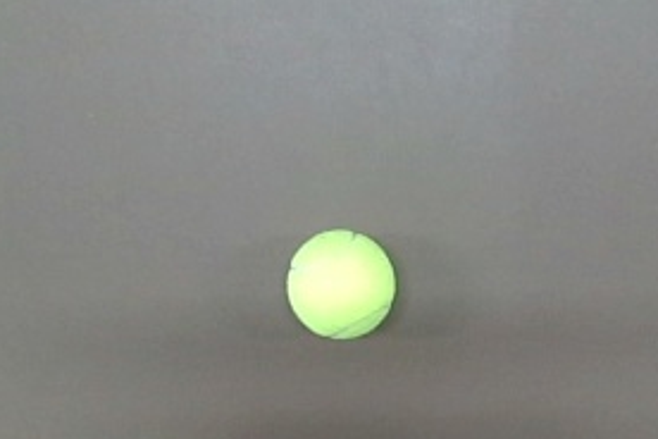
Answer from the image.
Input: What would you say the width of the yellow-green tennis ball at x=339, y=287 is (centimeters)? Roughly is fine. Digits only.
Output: 6
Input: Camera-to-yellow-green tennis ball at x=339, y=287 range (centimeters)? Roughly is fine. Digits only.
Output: 54
